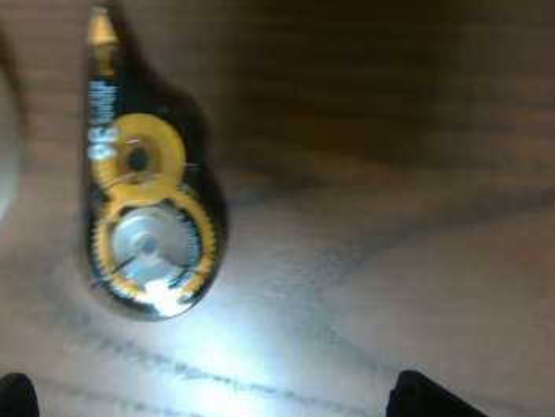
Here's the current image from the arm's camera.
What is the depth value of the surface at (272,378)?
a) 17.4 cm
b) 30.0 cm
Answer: a) 17.4 cm
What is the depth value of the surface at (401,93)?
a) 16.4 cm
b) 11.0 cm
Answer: a) 16.4 cm
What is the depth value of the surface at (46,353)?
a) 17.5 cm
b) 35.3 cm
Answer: a) 17.5 cm
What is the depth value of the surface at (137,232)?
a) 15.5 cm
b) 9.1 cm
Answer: a) 15.5 cm
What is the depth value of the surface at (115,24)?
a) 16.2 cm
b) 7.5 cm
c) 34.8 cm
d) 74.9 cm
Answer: a) 16.2 cm
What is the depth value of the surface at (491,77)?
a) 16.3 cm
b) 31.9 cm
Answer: a) 16.3 cm
